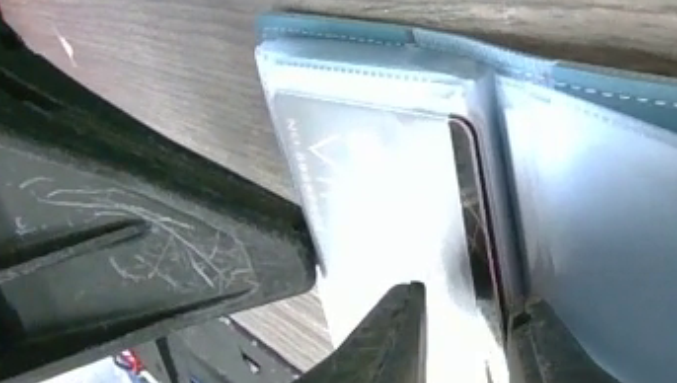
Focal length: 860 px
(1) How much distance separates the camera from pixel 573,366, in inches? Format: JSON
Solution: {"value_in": 4.0}
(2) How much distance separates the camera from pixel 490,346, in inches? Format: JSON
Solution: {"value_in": 6.2}
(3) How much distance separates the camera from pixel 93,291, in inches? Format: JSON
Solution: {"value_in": 7.5}
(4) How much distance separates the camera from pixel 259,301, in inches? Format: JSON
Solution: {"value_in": 7.3}
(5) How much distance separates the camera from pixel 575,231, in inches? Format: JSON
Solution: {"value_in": 5.3}
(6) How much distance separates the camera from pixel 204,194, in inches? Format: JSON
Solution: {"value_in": 7.1}
